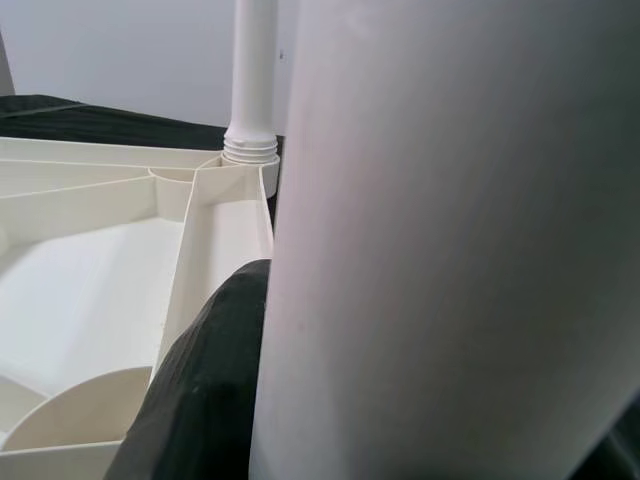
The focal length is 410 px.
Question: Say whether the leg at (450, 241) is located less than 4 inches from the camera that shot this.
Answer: Yes

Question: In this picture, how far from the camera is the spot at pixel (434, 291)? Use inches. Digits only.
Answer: 1.9

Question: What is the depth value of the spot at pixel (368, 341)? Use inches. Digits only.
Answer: 2.1

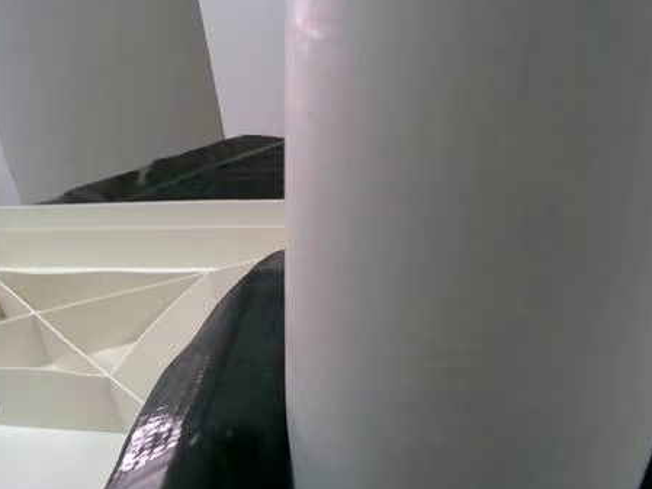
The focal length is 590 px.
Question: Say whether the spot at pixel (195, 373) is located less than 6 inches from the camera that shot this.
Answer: Yes

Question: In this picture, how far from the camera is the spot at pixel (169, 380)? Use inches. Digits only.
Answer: 2.5

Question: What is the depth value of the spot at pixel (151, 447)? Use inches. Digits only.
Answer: 2.3

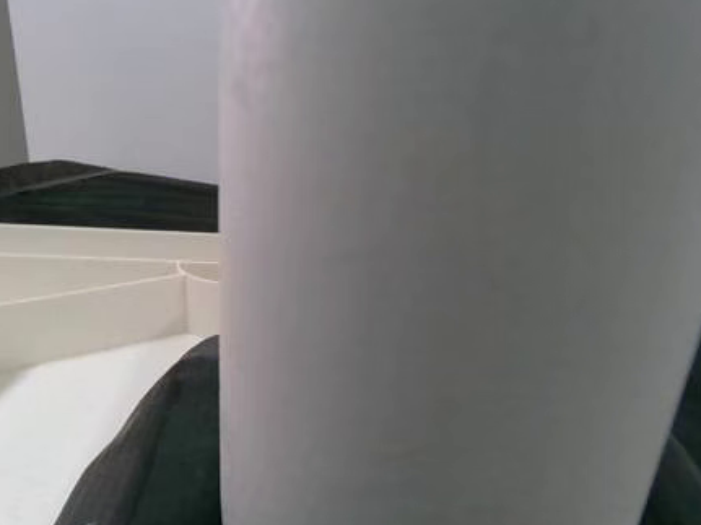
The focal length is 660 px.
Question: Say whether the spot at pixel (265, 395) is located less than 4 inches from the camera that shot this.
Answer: Yes

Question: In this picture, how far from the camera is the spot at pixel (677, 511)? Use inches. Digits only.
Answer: 2.3

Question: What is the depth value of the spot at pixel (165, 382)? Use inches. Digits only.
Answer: 2.8

